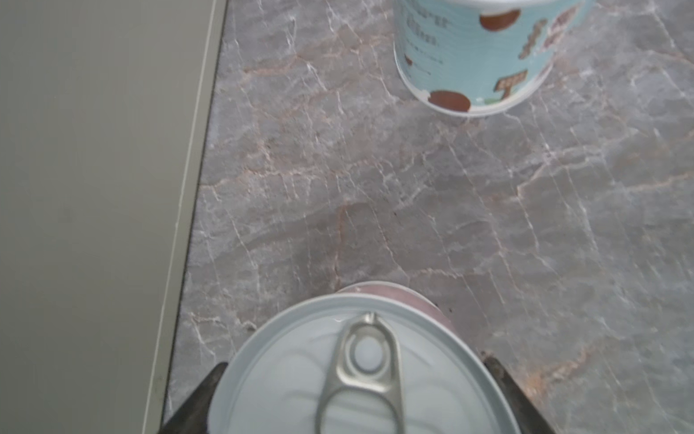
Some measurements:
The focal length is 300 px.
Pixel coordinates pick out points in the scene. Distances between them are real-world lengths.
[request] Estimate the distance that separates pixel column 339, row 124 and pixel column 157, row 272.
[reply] 10.8 centimeters
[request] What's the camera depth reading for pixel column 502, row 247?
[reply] 12.7 centimeters
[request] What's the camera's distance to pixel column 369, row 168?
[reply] 14.4 centimeters
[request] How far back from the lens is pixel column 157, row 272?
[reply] 14.1 centimeters
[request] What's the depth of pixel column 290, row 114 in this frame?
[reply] 15.6 centimeters
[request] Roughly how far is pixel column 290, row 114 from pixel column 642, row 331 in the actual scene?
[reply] 17.4 centimeters
